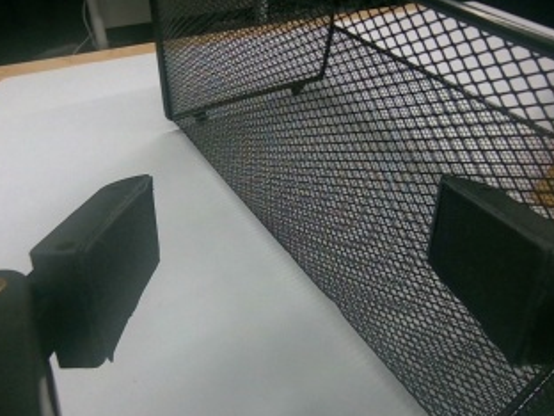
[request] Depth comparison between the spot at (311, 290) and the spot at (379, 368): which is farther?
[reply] the spot at (311, 290)
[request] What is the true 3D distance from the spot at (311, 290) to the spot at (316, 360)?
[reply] approx. 4cm
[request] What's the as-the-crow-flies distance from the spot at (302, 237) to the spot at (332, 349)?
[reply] approx. 7cm
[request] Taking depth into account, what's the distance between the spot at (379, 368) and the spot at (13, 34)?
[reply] approx. 172cm
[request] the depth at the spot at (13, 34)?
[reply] approx. 139cm
